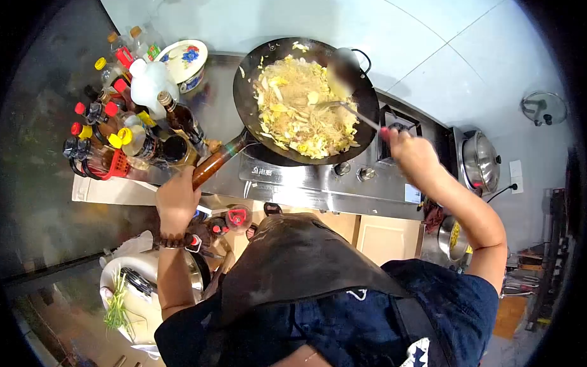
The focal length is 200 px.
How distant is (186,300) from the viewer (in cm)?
26.2

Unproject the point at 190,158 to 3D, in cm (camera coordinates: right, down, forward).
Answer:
(-27.2, -6.8, 46.4)

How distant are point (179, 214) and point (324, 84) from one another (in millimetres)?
500

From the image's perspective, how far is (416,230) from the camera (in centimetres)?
72.6

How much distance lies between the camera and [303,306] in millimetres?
192

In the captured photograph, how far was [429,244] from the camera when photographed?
67.8cm

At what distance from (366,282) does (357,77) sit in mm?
553

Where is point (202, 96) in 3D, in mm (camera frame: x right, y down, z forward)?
(-321, -315, 592)

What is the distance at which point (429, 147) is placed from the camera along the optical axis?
0.783 ft

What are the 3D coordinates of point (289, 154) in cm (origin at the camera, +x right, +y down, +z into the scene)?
(-0.8, -6.8, 45.2)

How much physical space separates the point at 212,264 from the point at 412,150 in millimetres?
1224

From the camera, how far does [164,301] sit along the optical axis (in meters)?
0.252

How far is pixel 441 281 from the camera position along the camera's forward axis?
0.185 m

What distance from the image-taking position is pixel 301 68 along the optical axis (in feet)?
1.609

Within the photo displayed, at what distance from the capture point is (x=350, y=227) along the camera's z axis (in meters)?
1.431
